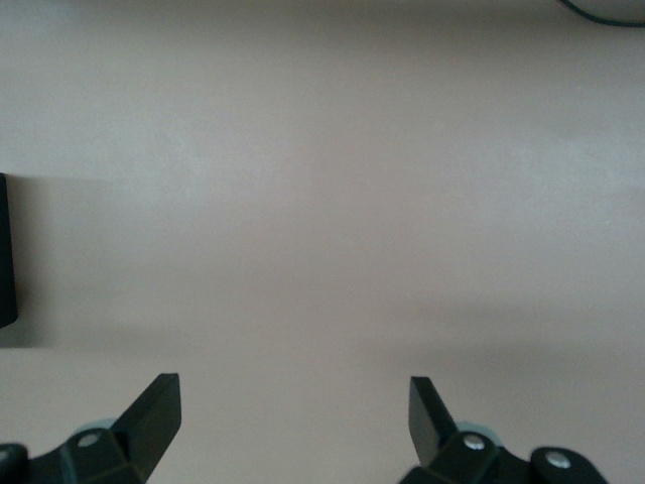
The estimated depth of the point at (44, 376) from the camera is 23.0 inches.
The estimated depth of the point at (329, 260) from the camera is 22.2 inches.
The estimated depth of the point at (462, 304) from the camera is 22.3 inches.
